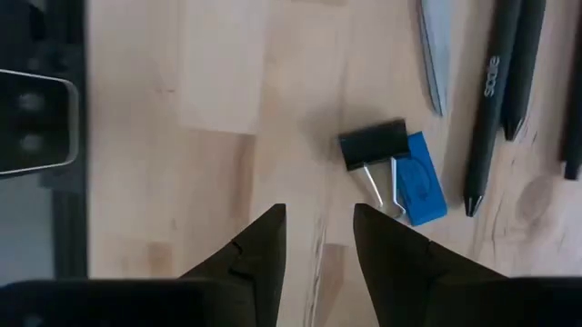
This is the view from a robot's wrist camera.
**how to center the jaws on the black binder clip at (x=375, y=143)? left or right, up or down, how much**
right 2.8 centimetres / up 1.4 centimetres

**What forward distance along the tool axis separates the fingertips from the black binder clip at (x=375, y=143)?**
4.4 centimetres

